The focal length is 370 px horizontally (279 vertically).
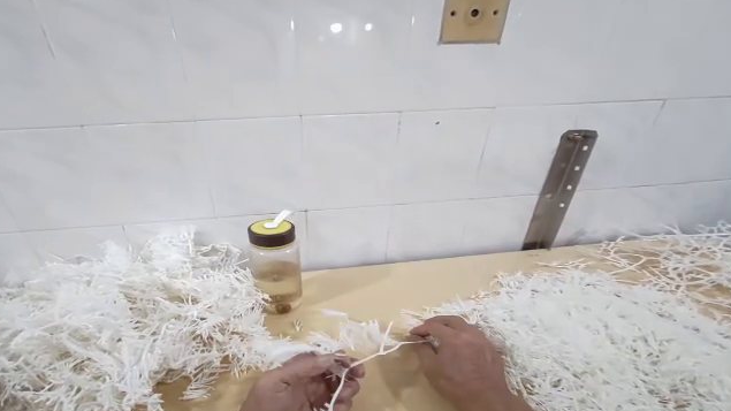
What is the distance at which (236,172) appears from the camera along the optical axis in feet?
1.77

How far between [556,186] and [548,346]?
400mm

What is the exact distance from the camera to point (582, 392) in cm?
41.8

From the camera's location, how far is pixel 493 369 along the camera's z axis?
38.7 cm

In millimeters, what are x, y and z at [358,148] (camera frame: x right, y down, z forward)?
(-16, -116, 588)

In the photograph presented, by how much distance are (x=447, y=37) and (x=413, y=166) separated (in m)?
0.23

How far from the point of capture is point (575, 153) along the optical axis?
699 mm

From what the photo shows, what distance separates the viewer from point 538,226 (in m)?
0.78

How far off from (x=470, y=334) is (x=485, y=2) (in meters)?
0.54

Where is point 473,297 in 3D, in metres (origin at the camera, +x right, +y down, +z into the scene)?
(0.162, 0.192, 0.596)

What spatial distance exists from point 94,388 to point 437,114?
0.63m

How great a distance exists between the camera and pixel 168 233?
536 millimetres

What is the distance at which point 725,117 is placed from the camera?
2.585ft

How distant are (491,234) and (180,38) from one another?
67.1 cm

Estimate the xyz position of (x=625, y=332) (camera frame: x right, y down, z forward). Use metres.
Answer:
(0.322, 0.217, 0.513)

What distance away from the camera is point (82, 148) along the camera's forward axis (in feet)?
1.49

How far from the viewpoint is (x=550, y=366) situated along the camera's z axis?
0.44m
